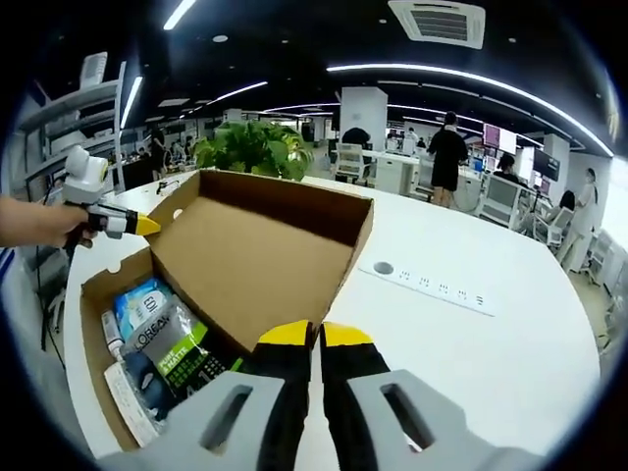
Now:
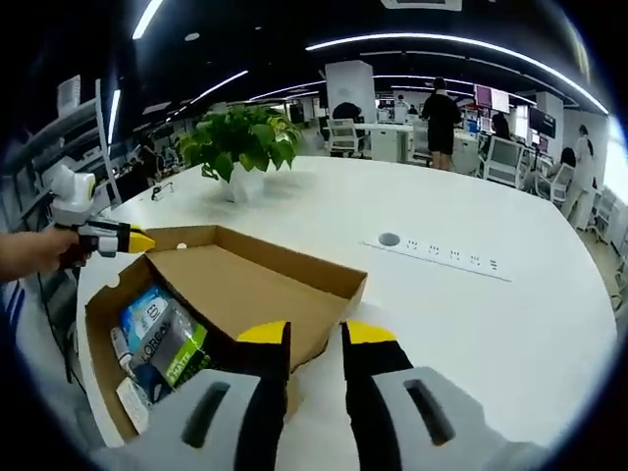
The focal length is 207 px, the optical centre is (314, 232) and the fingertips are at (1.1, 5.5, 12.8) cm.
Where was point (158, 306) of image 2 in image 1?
[156, 299]
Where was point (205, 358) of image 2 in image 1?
[202, 354]
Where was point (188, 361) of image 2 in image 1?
[185, 355]
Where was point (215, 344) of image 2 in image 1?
[214, 342]
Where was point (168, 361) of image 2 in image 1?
[163, 353]
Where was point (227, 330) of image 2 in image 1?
[230, 330]
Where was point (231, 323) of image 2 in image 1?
[235, 324]
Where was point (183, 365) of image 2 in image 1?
[178, 358]
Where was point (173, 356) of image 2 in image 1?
[168, 349]
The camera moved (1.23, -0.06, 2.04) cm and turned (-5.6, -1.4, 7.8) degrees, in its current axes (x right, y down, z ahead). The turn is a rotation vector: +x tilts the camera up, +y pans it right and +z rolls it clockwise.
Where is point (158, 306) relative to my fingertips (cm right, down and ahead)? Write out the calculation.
Match in image 1: (156, 299)
Lens distortion: too large to triangulate
Depth by eye: about 21.7 cm
Right of the camera: about -22.1 cm
Down from the camera: about 10.5 cm
From the fingertips = (right, down, depth) - fingertips = (-22.1, 10.5, 21.7) - (1.1, 5.5, 12.8) = (-23.2, 5.0, 8.9) cm
Would closing now pinch that exact spot? no
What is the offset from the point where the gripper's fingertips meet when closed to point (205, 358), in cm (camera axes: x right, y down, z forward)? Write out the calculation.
Match in image 1: (202, 354)
Lens distortion: too large to triangulate
Depth by eye: about 13.9 cm
Right of the camera: about -9.6 cm
Down from the camera: about 11.2 cm
From the fingertips = (right, down, depth) - fingertips = (-9.6, 11.2, 13.9) - (1.1, 5.5, 12.8) = (-10.7, 5.7, 1.1) cm
Would closing now pinch that exact spot? no
